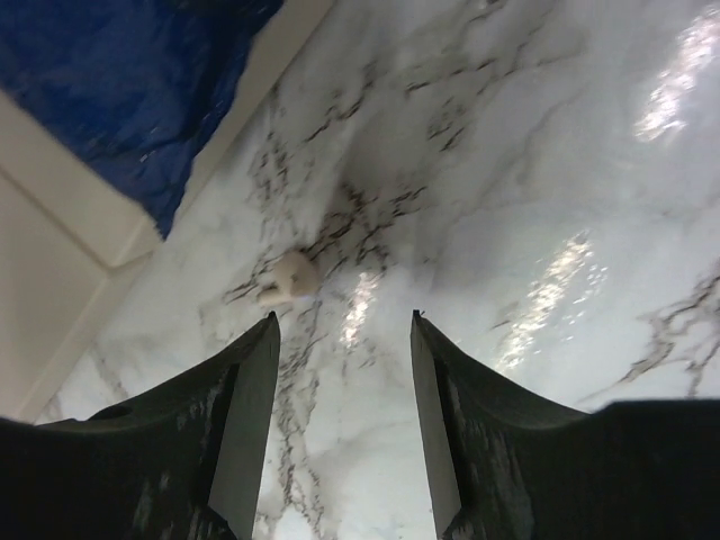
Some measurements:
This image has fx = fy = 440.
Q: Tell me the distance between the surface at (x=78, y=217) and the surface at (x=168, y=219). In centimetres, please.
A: 4.3
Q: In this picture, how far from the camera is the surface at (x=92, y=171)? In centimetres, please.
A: 13.2
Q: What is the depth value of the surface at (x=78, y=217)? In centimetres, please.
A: 15.6
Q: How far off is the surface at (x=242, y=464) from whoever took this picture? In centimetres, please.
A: 10.5
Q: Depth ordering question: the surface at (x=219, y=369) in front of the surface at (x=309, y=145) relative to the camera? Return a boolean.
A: True
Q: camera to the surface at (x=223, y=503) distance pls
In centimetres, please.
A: 9.1
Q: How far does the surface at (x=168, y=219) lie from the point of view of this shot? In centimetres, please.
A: 14.0
